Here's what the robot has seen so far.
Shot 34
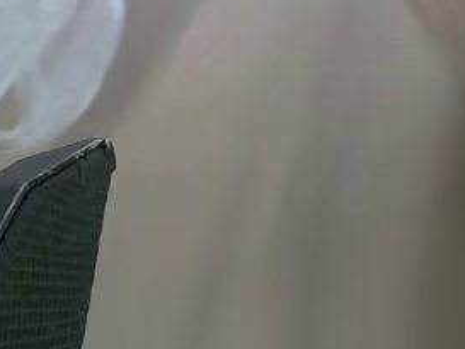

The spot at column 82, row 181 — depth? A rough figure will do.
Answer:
About 9 centimetres.
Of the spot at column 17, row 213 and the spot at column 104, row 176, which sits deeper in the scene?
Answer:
The spot at column 104, row 176.
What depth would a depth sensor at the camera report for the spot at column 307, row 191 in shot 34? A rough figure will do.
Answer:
About 20 centimetres.
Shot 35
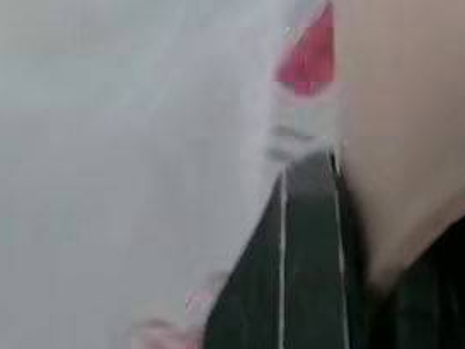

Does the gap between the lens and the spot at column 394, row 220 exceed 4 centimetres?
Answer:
Yes.
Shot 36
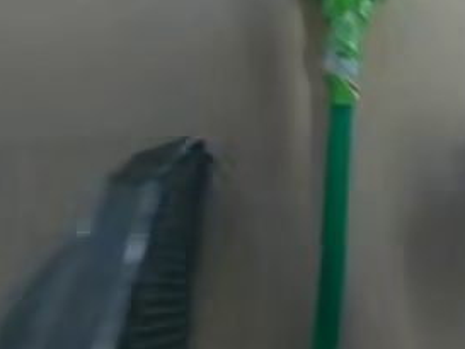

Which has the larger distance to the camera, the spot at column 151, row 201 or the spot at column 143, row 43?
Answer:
The spot at column 143, row 43.
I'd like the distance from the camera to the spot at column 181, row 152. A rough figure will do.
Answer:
About 10 centimetres.
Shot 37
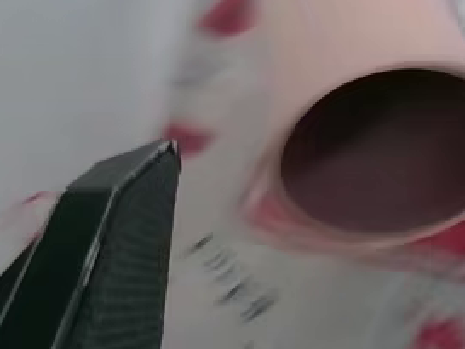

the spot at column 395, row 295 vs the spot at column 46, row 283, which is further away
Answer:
The spot at column 395, row 295.
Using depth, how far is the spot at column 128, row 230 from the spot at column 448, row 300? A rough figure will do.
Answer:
About 16 centimetres.
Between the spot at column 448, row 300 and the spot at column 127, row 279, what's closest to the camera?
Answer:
The spot at column 127, row 279.
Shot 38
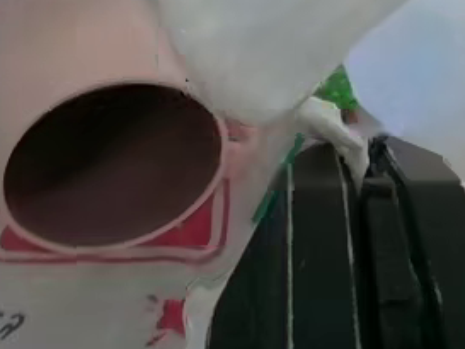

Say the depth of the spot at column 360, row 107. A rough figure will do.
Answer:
About 10 centimetres.
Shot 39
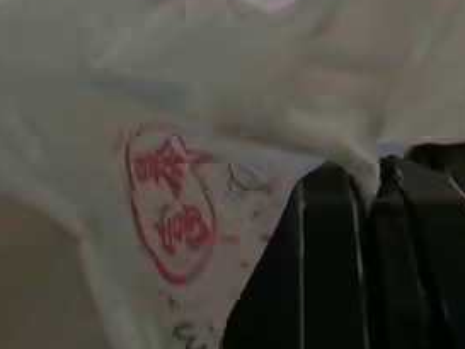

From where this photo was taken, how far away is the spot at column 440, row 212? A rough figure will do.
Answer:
About 7 centimetres.
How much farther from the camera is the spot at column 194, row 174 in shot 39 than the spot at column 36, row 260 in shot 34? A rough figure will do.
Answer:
7 centimetres.
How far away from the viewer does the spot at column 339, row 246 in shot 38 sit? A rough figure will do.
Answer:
About 7 centimetres.
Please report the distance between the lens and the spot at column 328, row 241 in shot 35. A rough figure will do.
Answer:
About 7 centimetres.
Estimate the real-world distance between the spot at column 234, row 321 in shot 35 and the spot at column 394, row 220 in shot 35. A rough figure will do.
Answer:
About 2 centimetres.
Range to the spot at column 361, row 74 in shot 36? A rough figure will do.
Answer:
About 11 centimetres.
